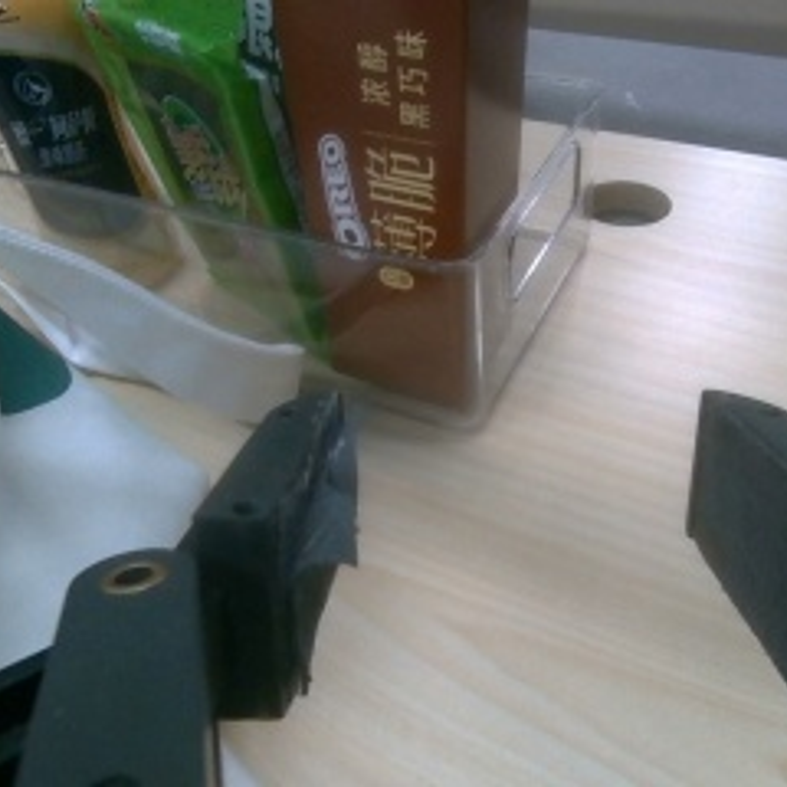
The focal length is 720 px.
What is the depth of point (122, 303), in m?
0.158
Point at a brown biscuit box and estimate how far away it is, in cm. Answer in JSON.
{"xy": [401, 67], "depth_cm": 17.9}
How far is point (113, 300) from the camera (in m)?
0.156
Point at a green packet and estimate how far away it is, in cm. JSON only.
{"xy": [172, 44], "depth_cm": 20.9}
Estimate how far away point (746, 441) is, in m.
0.087
